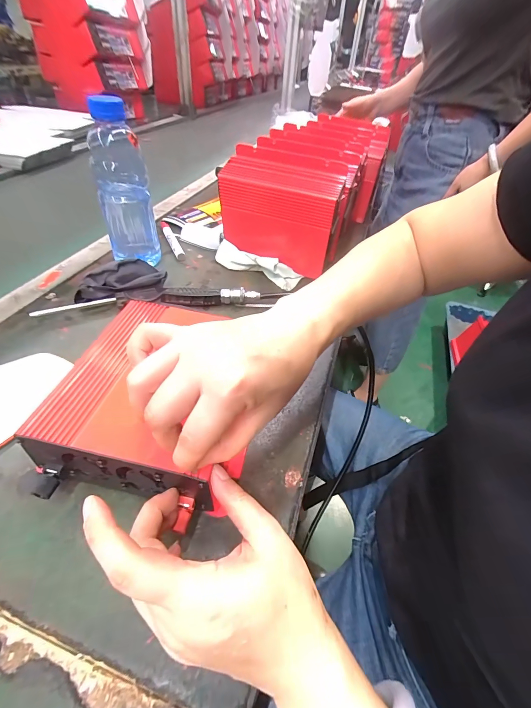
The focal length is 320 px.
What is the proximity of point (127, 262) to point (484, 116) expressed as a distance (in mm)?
727

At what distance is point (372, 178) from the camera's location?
60.6 centimetres

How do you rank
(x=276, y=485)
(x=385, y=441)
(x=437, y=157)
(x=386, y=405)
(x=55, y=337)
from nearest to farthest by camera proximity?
(x=276, y=485) < (x=55, y=337) < (x=385, y=441) < (x=437, y=157) < (x=386, y=405)

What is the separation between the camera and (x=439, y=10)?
0.570 metres

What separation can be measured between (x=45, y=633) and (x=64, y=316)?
32.0cm

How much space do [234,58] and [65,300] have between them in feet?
5.058

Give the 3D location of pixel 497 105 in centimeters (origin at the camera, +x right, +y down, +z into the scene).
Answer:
(44.0, -47.1, 60.3)

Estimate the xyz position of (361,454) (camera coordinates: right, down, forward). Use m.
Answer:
(0.151, 0.159, 0.501)

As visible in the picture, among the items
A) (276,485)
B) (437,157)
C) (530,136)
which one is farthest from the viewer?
(437,157)

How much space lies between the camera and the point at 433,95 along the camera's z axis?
63.6 cm

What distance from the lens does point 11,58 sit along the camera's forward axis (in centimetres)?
187.3

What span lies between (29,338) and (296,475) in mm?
336

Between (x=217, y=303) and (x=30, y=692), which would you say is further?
(x=217, y=303)

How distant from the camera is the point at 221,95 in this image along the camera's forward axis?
58.14 inches

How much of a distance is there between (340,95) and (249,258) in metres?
1.111

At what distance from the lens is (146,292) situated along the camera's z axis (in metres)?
0.423

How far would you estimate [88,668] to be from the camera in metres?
0.192

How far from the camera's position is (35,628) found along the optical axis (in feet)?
0.657

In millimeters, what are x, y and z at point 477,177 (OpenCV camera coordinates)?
(433, -360, 650)

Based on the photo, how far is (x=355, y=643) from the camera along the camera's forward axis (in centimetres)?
33.0

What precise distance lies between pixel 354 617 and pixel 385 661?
0.154 ft

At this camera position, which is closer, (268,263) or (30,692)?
(30,692)

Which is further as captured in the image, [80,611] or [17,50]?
[17,50]
